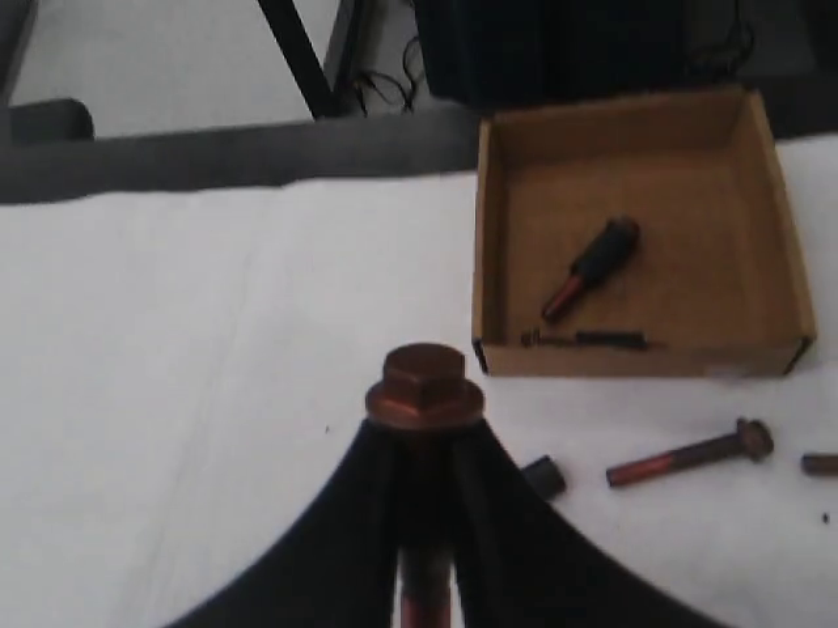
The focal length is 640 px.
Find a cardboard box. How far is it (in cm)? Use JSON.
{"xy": [629, 357], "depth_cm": 29.2}
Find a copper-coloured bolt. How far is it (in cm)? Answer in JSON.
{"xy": [422, 390], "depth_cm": 10.0}
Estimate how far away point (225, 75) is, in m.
1.641
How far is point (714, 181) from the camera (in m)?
0.342
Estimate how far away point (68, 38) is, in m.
1.910
